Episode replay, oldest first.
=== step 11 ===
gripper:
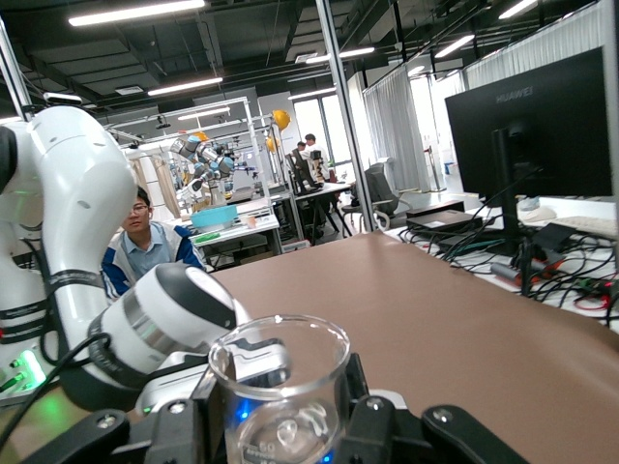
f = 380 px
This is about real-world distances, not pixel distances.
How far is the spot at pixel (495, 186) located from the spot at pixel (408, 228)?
~41.4 cm

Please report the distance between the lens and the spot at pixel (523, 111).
~91.6 cm

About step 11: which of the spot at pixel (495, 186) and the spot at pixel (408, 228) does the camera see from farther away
the spot at pixel (408, 228)

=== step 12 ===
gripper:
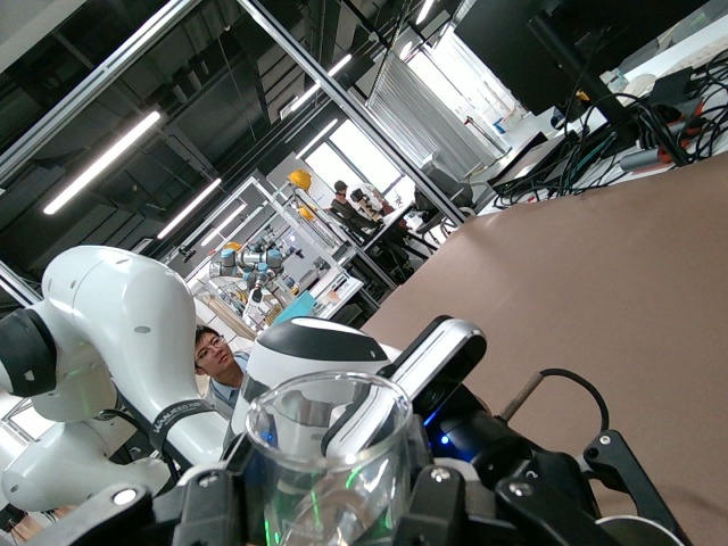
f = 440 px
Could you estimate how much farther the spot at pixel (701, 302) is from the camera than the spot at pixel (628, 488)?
~19.5 cm

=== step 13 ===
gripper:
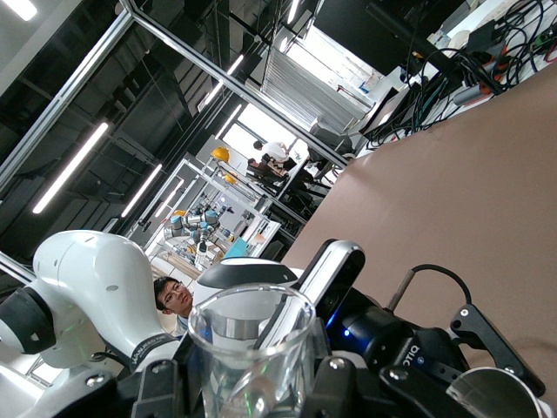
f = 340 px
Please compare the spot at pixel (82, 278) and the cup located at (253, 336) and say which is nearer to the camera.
the cup located at (253, 336)

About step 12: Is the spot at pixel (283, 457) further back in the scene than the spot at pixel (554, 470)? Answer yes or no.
no

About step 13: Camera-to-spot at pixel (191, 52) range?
~143.0 cm

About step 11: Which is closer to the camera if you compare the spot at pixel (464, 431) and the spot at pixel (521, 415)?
the spot at pixel (464, 431)

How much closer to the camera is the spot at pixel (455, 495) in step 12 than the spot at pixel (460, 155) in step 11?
106.8 cm

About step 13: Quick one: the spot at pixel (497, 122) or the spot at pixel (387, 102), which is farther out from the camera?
the spot at pixel (387, 102)

